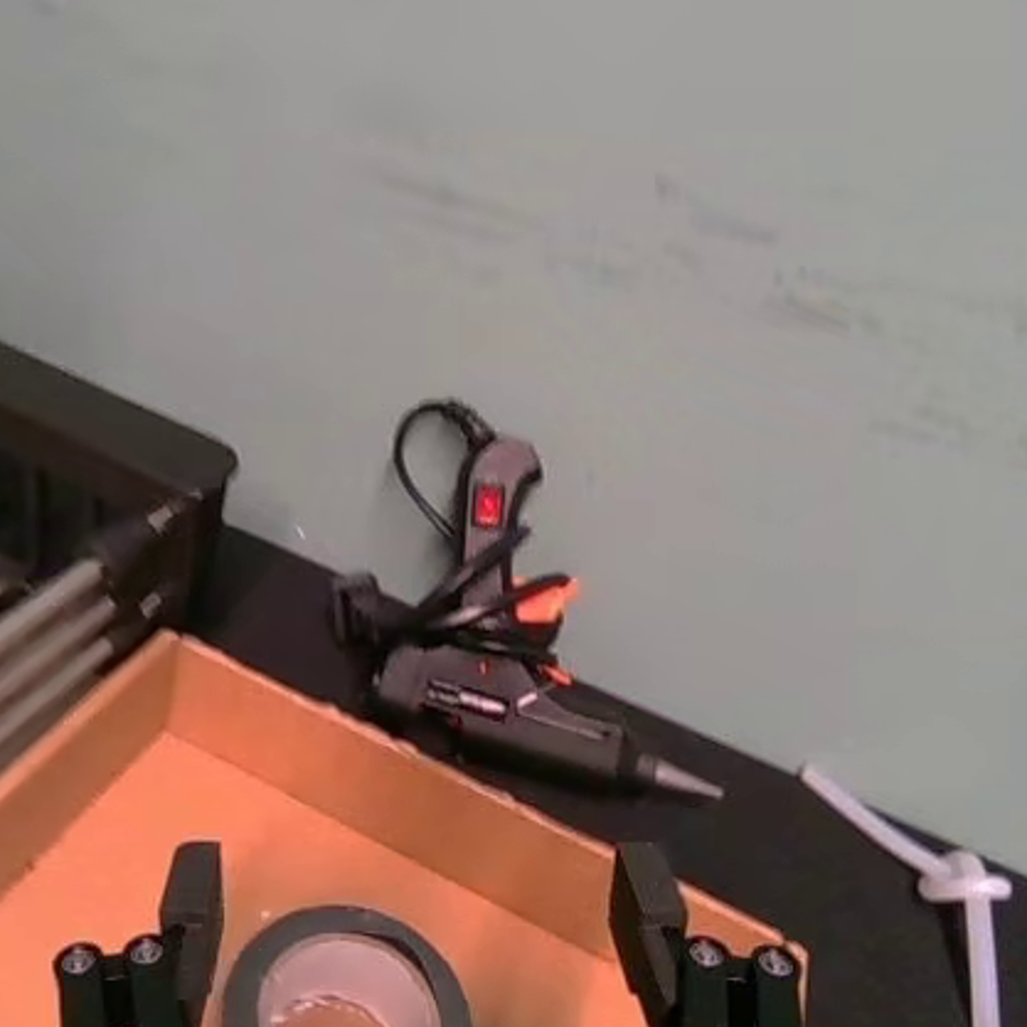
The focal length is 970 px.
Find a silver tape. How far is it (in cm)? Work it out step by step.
Location: (346, 996)
Edges: (226, 1010), (455, 976)
Size in the image = sqrt((455 - 226)^2 + (1010 - 976)^2) = 232 px
Real size: about 5.5 cm
Distance from the camera = focal length * real size / size in the image = 970 * 5.5 / 232 = 23.0 cm
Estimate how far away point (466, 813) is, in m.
0.280
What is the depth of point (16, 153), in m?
0.377
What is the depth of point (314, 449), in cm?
38.3
